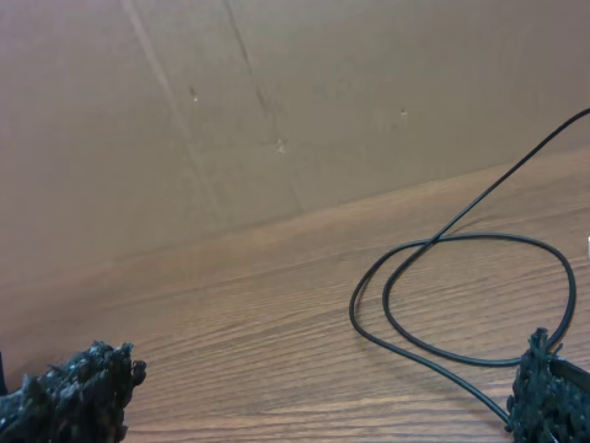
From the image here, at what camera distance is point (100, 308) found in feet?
2.017

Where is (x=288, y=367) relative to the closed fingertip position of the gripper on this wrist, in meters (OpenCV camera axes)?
(-0.013, 0.097, 0.268)

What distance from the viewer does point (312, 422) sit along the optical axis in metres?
0.302

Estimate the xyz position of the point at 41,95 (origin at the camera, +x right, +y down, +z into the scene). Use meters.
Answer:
(-0.401, -0.200, 0.661)

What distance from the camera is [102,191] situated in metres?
0.719

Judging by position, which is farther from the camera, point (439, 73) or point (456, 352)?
point (439, 73)

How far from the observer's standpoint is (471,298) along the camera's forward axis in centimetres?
35.2

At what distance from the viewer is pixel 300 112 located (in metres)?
0.593

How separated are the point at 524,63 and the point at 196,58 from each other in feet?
1.496

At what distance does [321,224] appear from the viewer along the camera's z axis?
0.600 m

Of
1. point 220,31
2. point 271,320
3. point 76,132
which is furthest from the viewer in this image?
point 76,132

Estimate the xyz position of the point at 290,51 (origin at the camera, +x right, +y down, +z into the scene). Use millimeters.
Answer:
(-5, -238, 558)

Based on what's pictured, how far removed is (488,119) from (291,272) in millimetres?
350

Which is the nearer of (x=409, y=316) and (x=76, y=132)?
(x=409, y=316)

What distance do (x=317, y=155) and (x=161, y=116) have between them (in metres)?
0.251

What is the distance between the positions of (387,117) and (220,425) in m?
0.443

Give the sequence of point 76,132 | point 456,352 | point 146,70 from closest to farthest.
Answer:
point 456,352 < point 146,70 < point 76,132

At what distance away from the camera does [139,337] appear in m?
0.500

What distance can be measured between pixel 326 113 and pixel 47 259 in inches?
24.26

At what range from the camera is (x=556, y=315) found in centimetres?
30.1

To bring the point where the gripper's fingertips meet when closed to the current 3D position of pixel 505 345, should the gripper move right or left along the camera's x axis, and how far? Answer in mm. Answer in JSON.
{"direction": "right", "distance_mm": 156}

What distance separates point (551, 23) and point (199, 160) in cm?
53.4

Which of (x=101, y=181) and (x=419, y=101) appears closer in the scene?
(x=419, y=101)

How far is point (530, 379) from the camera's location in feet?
0.281

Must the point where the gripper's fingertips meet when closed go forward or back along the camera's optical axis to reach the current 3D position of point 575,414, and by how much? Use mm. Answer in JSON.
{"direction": "back", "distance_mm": 25}

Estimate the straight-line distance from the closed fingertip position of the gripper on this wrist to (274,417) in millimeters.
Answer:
256

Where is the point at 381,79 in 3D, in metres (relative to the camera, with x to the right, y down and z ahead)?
(0.122, -0.199, 0.549)
